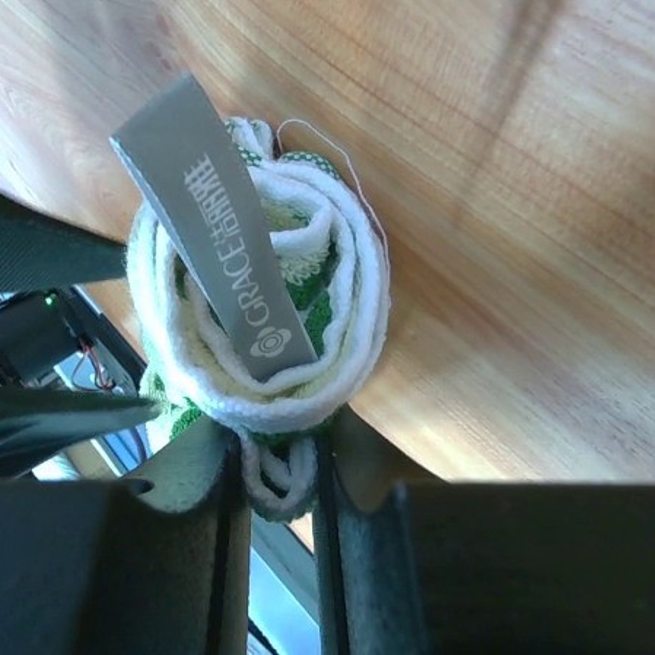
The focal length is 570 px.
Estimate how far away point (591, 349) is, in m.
0.098
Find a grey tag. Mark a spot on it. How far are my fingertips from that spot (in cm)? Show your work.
Where the fingertips would meet: pixel (284, 379), depth ≈ 14.9 cm
Grey tag: pixel (175, 150), depth ≈ 7.9 cm
Ahead = object depth − fingertip depth = 7.9 − 14.9 = -7.0 cm
Right of the fingertips ≈ -1.5 cm
Down from the fingertips ≈ -4.1 cm
Distance = √(ahead² + right² + down²) = √((-7.0)² + (-1.5)² + (-4.1)²) = 8.2 cm
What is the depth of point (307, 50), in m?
0.111
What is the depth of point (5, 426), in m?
0.143
